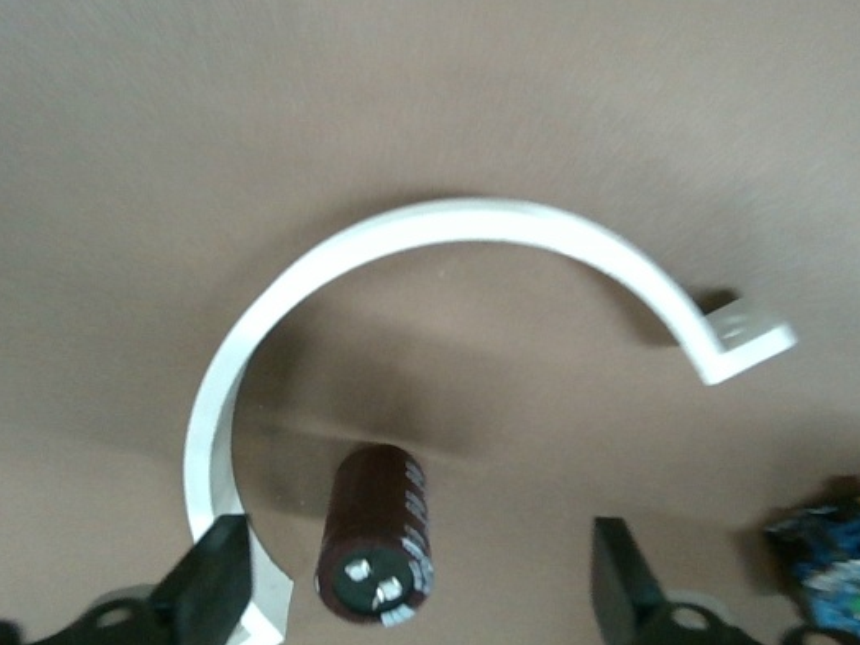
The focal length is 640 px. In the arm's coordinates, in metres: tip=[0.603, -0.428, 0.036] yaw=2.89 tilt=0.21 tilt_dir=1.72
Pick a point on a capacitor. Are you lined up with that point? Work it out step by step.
Capacitor: at (376, 535)
Spot straight below the gripper: (421, 561)
Gap right in the picture ≈ -0.011 m
Gap up in the picture ≈ 0.013 m
Picture right, in the arm's axes = (cos(yaw), sin(yaw)) = (cos(2.89), sin(2.89)) = (-0.969, 0.249)
Picture up, in the arm's axes = (-sin(yaw), cos(yaw)) = (-0.249, -0.969)
Move = gap right × picture right + gap up × picture up = -0.011 × (-0.969, 0.249) + 0.013 × (-0.249, -0.969) = (0.007, -0.015) m
Target = tip + move = (0.603, -0.428) + (0.007, -0.015) = (0.610, -0.443) m
Length of the move = √(0.007² + (-0.015)²) = 0.017 m
Lined up (within 0.02 m)? 0.017 < 0.02, so yes
